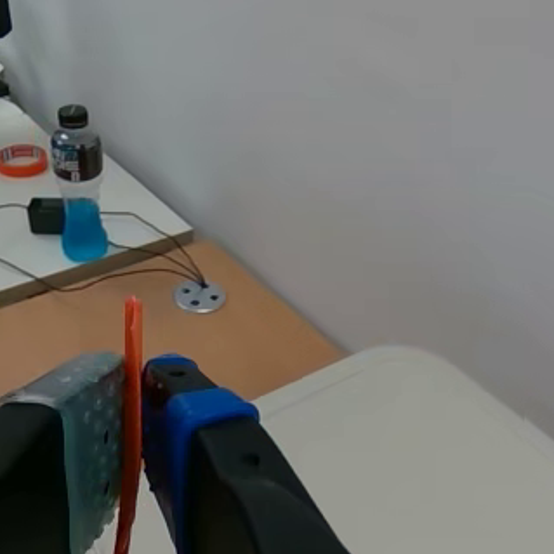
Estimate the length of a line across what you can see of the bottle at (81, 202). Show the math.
Real size ≈ 22.3 cm
Endpoints: (72, 105), (87, 260)
Size in pixels = √((87 - 72)² + (260 - 105)²) = 156 px
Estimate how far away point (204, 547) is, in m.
0.097
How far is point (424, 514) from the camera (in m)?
0.461
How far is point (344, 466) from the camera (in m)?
0.489
